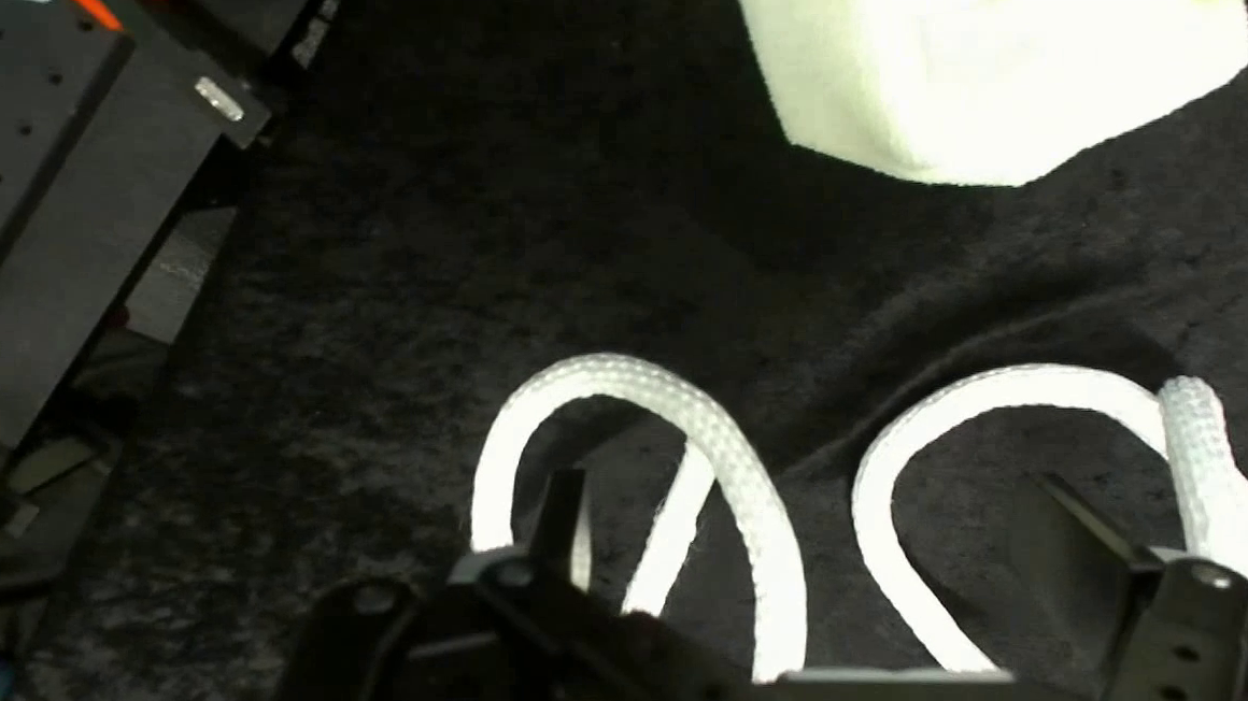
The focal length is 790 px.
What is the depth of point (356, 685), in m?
0.091
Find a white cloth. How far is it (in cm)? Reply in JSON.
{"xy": [945, 89], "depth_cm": 20.8}
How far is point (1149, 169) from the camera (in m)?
0.260
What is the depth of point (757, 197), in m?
0.262
